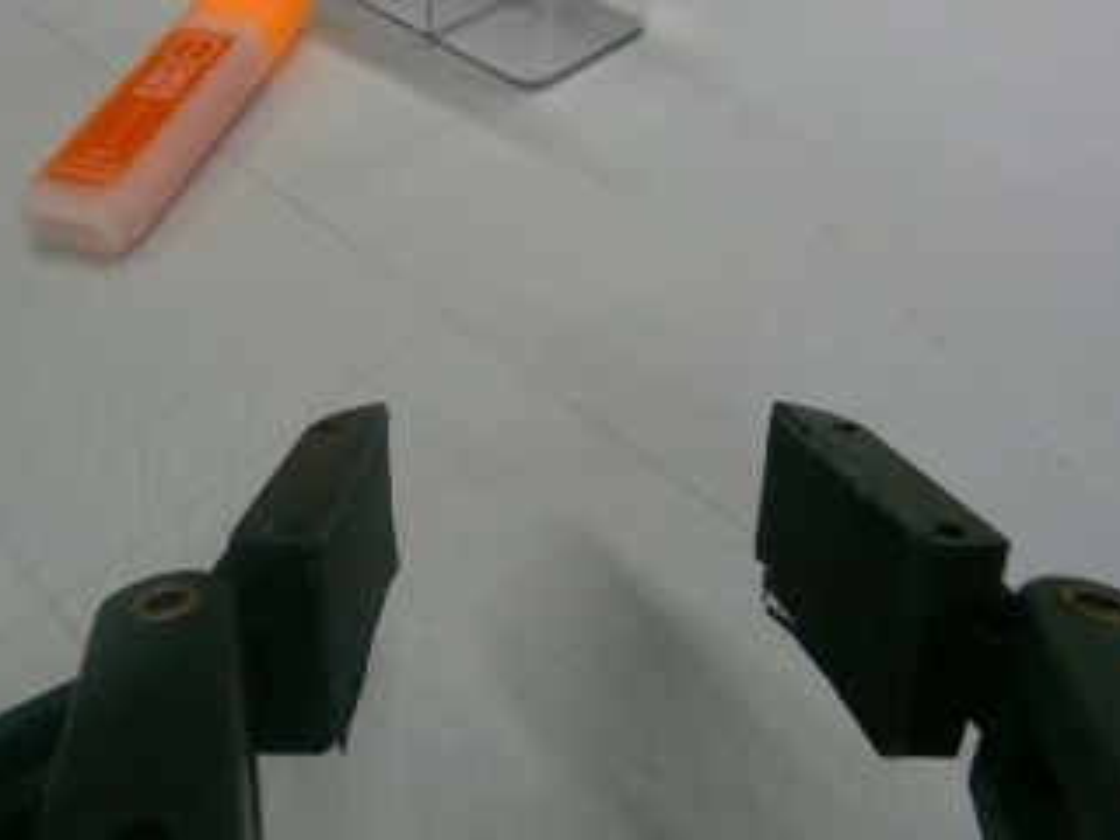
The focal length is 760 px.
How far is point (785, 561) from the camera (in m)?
0.094
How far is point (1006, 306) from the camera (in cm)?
17.4
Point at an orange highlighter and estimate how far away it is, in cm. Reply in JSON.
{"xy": [162, 113], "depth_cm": 18.2}
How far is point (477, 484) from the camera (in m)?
0.142
